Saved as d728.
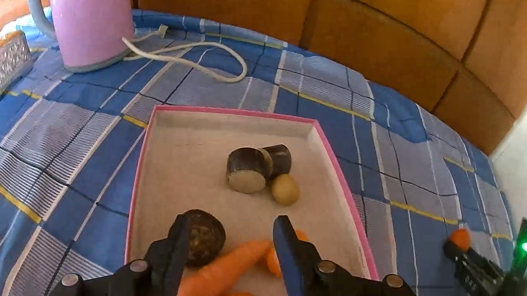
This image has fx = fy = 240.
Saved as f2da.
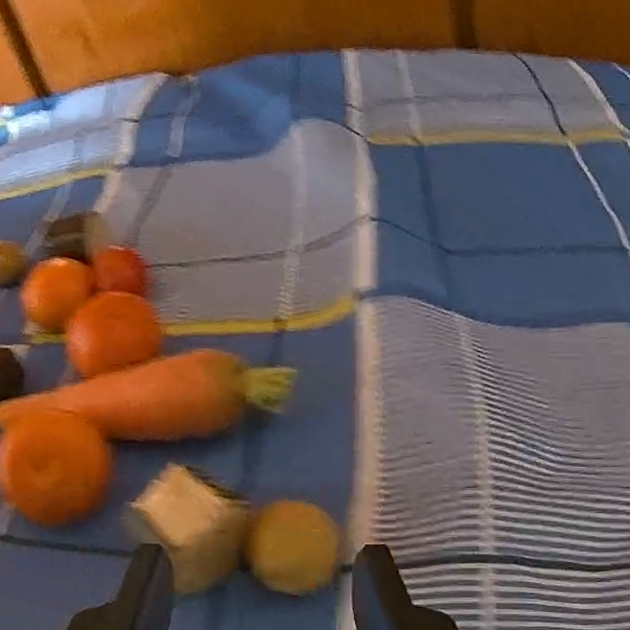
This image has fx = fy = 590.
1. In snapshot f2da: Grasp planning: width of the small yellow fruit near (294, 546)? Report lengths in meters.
Approximately 0.027 metres
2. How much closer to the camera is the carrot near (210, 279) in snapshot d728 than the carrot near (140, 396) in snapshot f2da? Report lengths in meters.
0.064 metres
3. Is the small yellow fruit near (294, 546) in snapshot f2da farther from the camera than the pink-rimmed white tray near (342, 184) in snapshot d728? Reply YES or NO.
NO
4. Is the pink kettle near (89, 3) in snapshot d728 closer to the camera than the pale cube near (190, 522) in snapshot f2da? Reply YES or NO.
NO
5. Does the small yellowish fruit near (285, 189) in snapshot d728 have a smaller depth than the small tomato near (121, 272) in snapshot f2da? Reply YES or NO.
YES
